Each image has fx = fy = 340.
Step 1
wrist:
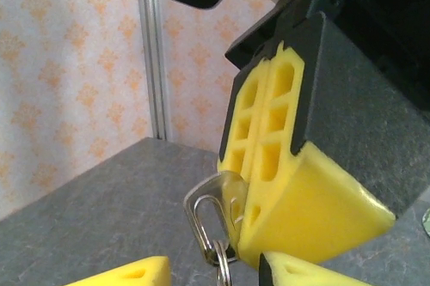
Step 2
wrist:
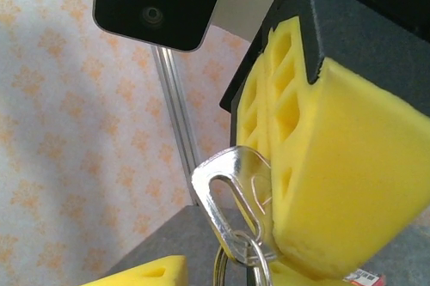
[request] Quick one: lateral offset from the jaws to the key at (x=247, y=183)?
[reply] Right 0.7 cm.
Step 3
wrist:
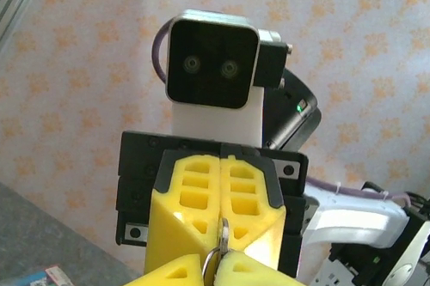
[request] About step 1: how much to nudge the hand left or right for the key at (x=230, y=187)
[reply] Right 0.4 cm.
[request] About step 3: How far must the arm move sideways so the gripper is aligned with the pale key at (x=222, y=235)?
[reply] Right 0.2 cm.
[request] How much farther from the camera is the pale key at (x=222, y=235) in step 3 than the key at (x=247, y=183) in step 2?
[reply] 2.9 cm.
